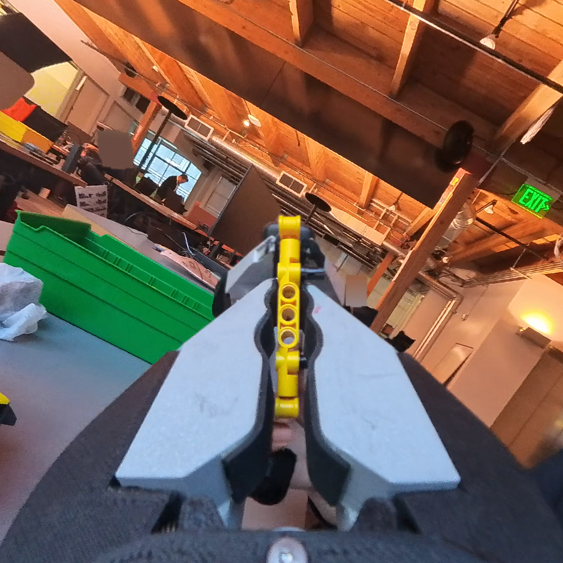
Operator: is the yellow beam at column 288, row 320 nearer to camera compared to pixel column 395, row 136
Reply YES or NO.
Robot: YES
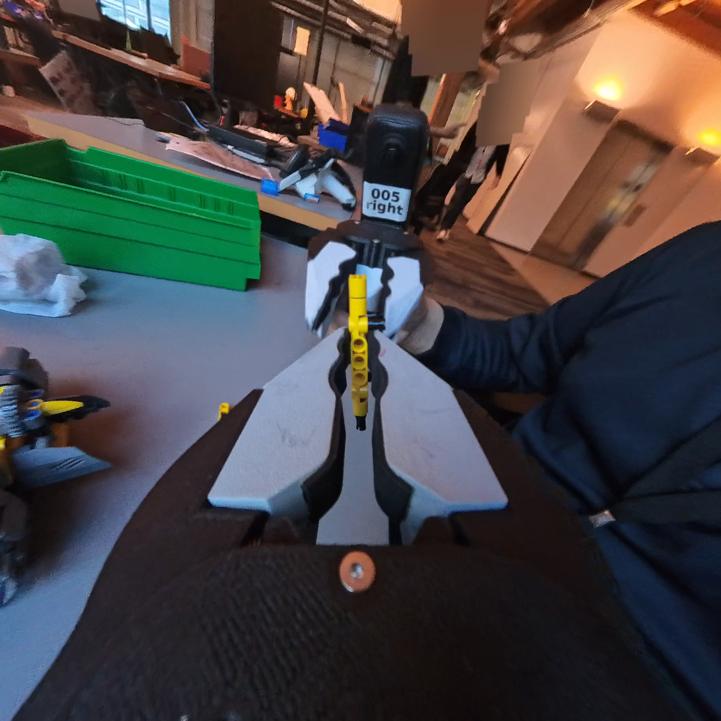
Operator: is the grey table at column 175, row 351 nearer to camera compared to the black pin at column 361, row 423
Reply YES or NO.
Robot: NO
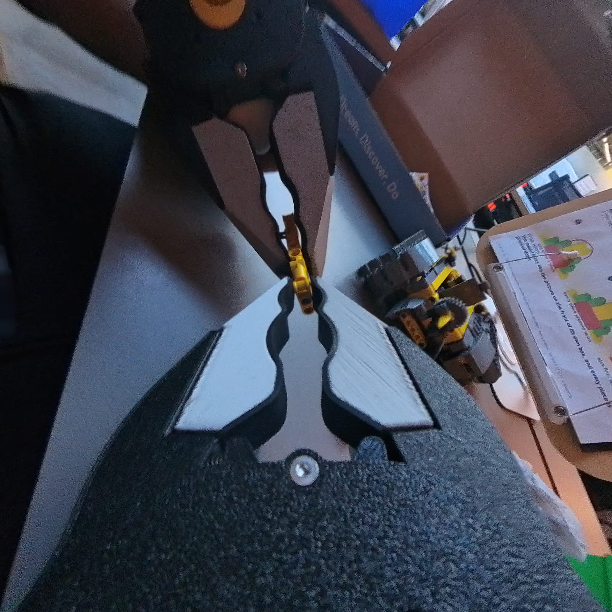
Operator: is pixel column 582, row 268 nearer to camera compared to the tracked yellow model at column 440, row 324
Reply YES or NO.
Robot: NO
